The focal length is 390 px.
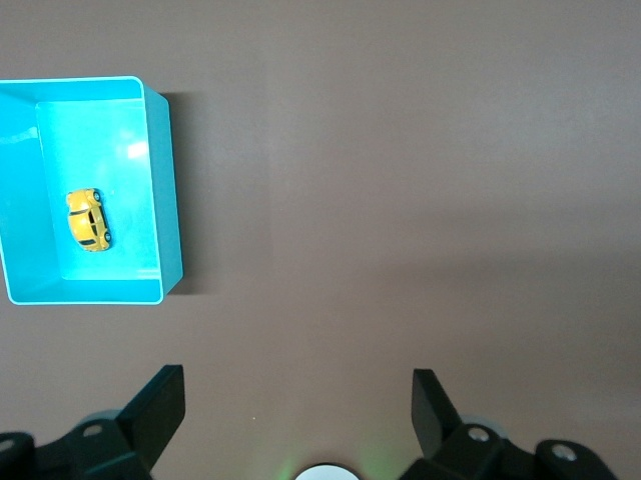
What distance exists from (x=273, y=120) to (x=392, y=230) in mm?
261

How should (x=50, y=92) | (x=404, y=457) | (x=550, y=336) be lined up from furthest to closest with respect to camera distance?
(x=404, y=457)
(x=550, y=336)
(x=50, y=92)

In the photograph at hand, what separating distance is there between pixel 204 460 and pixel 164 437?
2.359 feet

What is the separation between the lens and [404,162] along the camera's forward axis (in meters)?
0.621

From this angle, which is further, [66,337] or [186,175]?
[66,337]

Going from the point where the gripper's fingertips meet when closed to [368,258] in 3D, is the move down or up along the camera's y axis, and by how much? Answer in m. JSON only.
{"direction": "up", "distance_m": 0.038}

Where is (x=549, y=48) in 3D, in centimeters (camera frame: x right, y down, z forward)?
(34.1, -29.6, 58.1)

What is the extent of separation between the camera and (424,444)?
5.15 inches

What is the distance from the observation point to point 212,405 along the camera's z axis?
2.351ft

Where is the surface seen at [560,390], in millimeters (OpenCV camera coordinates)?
(421, 261, 684)

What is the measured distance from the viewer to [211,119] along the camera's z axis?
621 mm

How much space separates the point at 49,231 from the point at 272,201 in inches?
15.35

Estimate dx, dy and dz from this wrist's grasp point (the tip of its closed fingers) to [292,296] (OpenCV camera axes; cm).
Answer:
(-4.3, 2.8, 50.6)

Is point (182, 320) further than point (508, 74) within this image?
Yes

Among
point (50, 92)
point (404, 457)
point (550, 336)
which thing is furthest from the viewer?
point (404, 457)

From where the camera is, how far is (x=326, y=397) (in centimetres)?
70.4

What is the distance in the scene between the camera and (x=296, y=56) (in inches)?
23.52

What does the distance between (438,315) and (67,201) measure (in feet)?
2.122

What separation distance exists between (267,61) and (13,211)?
454 mm

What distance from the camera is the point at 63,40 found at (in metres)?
0.607

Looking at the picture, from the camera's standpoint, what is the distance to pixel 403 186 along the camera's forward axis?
0.629 m

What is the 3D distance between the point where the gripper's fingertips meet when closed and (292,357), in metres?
0.548

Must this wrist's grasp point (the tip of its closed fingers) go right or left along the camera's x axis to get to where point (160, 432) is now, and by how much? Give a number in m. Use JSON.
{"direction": "left", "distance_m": 0.045}

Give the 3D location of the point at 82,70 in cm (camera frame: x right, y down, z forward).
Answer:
(-38.5, -27.8, 61.4)

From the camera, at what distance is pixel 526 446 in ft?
2.321

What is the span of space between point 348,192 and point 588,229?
1.307 ft

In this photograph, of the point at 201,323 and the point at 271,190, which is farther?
the point at 201,323
